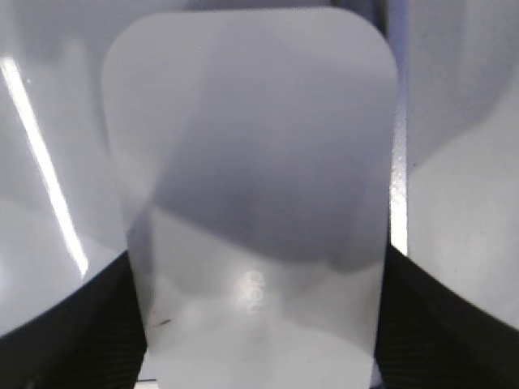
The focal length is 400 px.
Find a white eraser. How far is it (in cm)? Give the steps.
Pixel: (251, 163)
Edge pixels: (130, 197), (388, 197)
Size in pixels = 388 - 130 = 258 px
Physical size ~ 5.9 cm
Distance from the camera = focal length * physical size / size in pixels = 400 * 5.9 / 258 = 9.1 cm
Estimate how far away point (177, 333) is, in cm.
10.4
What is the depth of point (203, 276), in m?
0.097
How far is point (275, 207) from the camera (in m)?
0.091
